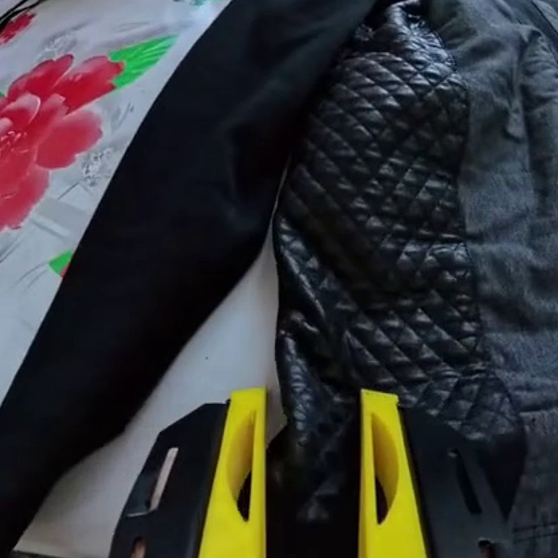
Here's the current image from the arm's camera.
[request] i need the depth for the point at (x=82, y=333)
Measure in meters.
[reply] 0.197 meters.
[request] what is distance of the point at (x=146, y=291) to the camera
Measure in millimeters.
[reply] 206 millimeters.
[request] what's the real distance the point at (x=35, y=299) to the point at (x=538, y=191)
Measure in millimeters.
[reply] 342 millimeters.
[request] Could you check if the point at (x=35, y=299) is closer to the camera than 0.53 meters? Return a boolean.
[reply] True
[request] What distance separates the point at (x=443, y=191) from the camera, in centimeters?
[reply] 20.3 centimeters.
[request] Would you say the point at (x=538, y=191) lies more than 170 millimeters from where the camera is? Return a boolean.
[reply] True
